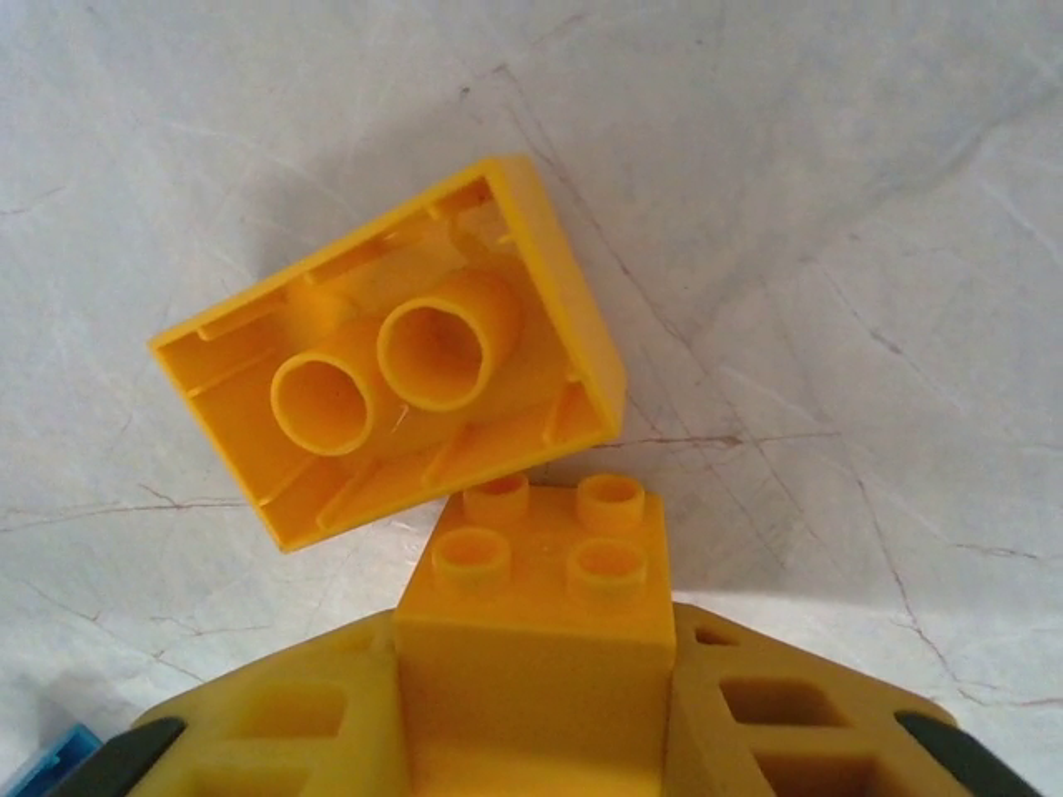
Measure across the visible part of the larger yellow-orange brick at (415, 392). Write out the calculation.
Physical size ≈ 3.0 cm
Edges: (334, 243), (466, 485)
Size in the image = √((466 − 334)² + (485 − 243)²) = 276 px
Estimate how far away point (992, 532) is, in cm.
9.1
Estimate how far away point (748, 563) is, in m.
0.10
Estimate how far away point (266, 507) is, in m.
0.08
